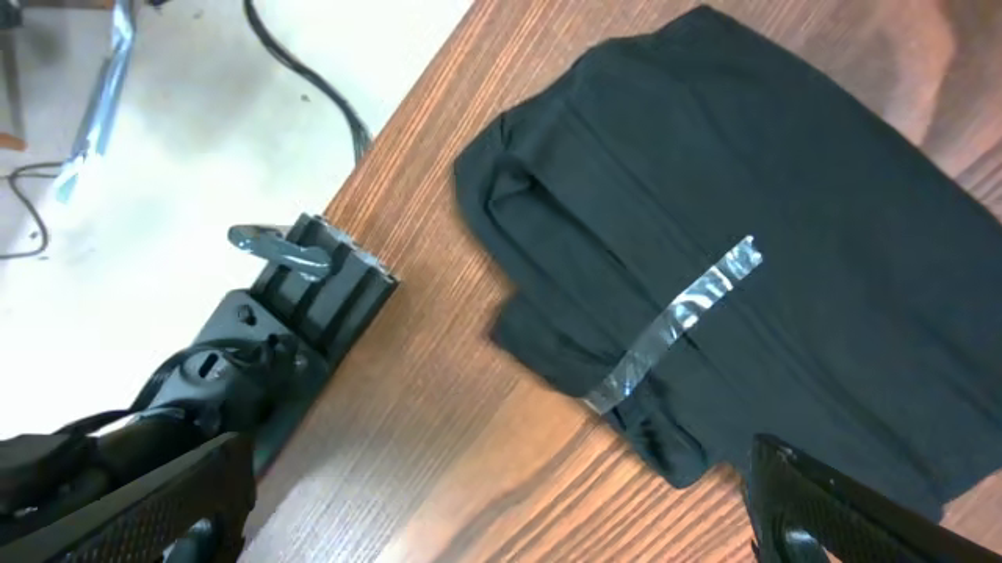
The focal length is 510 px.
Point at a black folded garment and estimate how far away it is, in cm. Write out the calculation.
Pixel: (783, 204)
Endpoints: (627, 438), (882, 122)
Apparent size = sqrt((882 - 627)^2 + (438 - 122)^2) = 406 px
Actual size ≈ 18.0 cm
Depth = focal length * actual size / apparent size = 510 * 18.0 / 406 = 22.6 cm
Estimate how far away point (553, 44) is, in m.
0.262
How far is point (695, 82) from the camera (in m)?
0.222
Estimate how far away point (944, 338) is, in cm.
21.4
